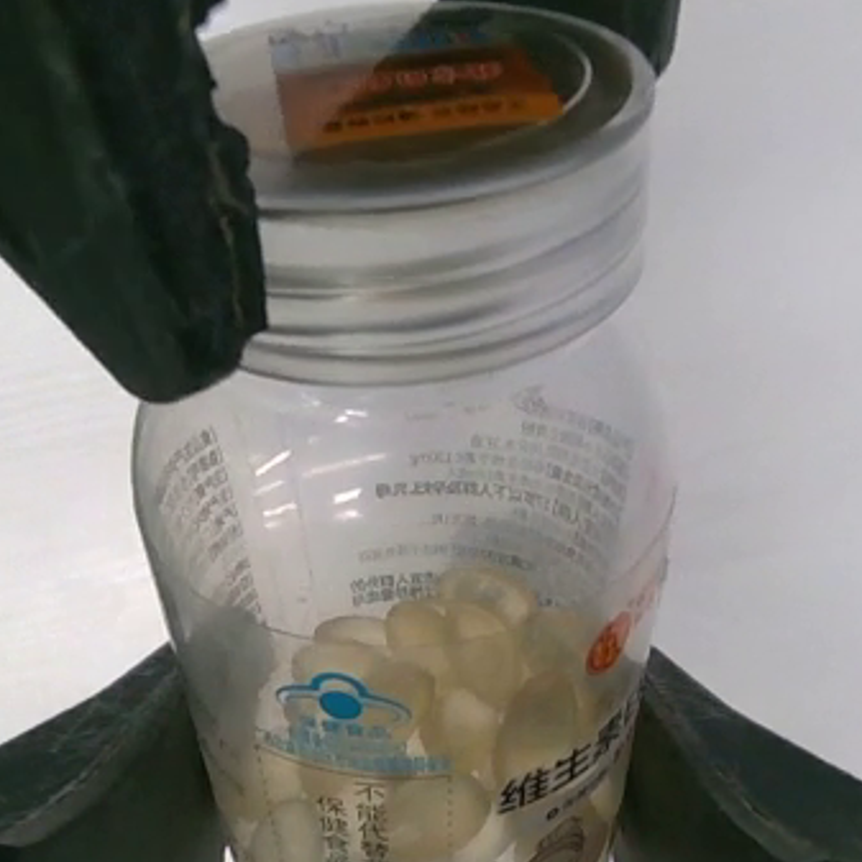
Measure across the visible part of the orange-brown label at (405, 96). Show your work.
True size ≈ 2.1 cm
Edges: (282, 111), (547, 79)
Apparent size = √((547 - 282)² + (111 - 79)²) = 267 px
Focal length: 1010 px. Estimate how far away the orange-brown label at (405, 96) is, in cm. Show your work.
Distance from the camera = focal length · true size / apparent size = 1010 · 2.1 / 267 = 7.9 cm
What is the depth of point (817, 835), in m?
0.071
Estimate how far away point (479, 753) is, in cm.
9.4
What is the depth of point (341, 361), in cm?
7.5
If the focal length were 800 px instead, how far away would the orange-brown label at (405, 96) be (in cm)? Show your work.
Distance from the camera = focal length · true size / apparent size = 800 · 2.1 / 267 = 6.3 cm
